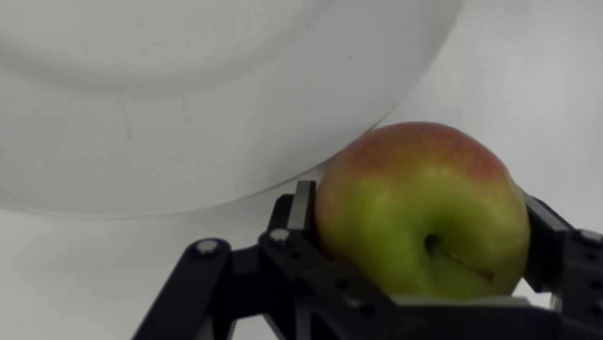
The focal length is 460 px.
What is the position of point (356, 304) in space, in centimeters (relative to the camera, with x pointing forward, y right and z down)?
(9.2, 1.1, 2.7)

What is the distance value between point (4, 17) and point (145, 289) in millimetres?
114

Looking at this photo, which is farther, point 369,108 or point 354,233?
point 369,108

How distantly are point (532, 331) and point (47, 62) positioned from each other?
0.575ft

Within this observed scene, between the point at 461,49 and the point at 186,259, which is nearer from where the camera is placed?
the point at 186,259

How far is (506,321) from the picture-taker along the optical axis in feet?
0.313

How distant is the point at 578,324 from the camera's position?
0.273 ft

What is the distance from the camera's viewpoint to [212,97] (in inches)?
7.11

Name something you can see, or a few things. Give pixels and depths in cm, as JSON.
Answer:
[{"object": "plate", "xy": [133, 157], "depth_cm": 17.9}, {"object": "apple", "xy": [416, 209], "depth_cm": 12.7}]

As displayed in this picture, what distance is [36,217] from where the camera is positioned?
180mm

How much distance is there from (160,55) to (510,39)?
0.151m

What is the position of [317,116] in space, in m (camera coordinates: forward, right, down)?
(0.187, 0.007, -0.022)

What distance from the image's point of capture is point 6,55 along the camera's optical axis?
16.8 cm

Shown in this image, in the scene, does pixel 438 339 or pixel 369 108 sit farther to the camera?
pixel 369 108

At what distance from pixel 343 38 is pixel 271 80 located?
3.4cm

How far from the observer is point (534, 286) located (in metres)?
0.139

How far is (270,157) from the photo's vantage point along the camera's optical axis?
0.614 ft

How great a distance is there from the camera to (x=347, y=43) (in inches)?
7.24
